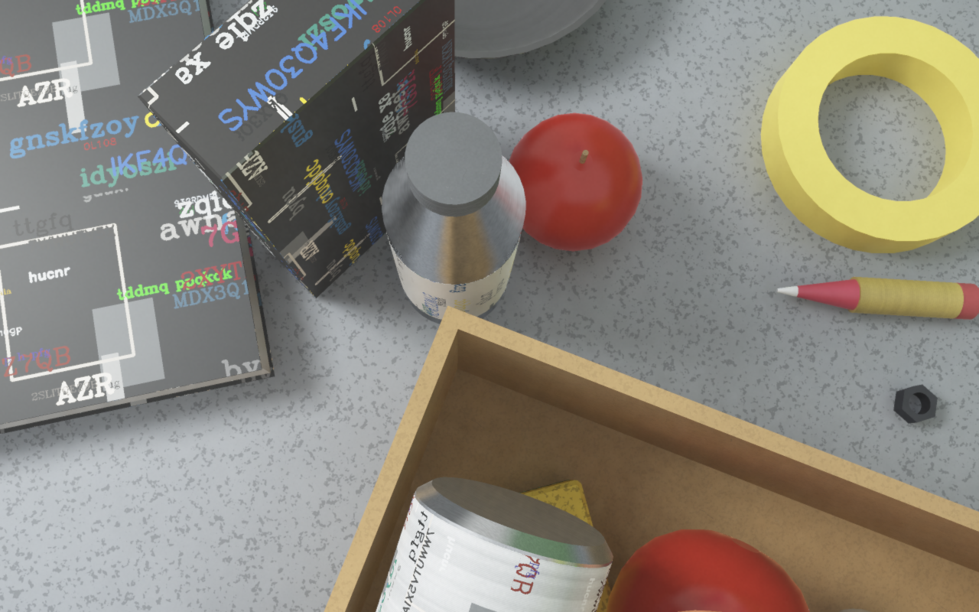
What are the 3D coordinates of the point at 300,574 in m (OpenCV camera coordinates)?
(-0.086, 0.122, 0.398)

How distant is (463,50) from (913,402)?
27.6 cm

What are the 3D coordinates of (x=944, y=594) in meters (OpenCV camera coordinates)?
(0.209, 0.133, 0.404)

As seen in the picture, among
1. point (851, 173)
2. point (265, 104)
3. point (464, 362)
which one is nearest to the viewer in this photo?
point (265, 104)

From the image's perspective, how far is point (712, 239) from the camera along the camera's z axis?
1.427ft

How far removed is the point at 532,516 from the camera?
10.91 inches

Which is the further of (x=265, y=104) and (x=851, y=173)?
(x=851, y=173)

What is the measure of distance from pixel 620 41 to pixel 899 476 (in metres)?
0.254

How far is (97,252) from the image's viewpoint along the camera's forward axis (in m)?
0.393

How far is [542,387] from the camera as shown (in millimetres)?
364

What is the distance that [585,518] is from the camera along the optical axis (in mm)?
380

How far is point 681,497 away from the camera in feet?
1.338

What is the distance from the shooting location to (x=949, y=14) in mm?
463

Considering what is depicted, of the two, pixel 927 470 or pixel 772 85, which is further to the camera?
pixel 772 85

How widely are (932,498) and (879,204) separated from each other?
169 millimetres

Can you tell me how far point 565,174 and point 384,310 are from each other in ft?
0.364

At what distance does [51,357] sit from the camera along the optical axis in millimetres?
384

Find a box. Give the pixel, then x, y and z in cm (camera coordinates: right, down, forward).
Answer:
(310, 117), at (-5.4, -5.7, 26.5)
